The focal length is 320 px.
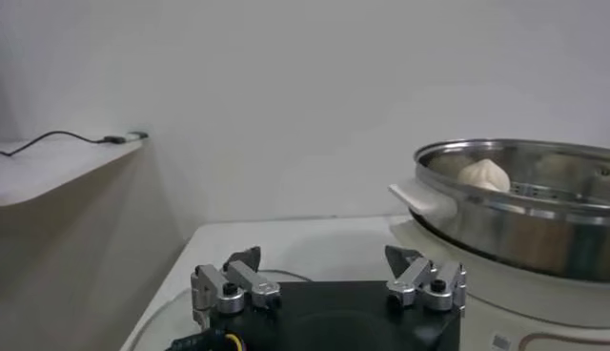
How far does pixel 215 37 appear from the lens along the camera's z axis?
0.641 metres

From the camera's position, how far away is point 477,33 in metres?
0.655

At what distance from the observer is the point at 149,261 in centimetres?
80.0

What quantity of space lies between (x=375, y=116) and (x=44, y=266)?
2.965 ft

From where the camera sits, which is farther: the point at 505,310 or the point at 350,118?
the point at 350,118

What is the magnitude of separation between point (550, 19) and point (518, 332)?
0.663 m

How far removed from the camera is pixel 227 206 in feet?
2.494

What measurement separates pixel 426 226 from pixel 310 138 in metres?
0.390

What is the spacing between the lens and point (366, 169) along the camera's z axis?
0.740 m

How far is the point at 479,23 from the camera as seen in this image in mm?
649

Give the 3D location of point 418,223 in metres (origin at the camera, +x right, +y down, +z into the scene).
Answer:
(0.142, 0.053, 0.391)

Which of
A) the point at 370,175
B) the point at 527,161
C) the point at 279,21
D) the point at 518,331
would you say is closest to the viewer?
the point at 518,331

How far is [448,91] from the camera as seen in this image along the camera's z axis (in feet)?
2.263

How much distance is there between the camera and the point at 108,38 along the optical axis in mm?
636

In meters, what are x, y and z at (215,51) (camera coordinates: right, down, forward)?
(-0.185, -0.268, 0.649)

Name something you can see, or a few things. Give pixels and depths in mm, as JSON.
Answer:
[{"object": "steamer", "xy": [519, 215], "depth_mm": 291}]

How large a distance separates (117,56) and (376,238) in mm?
661
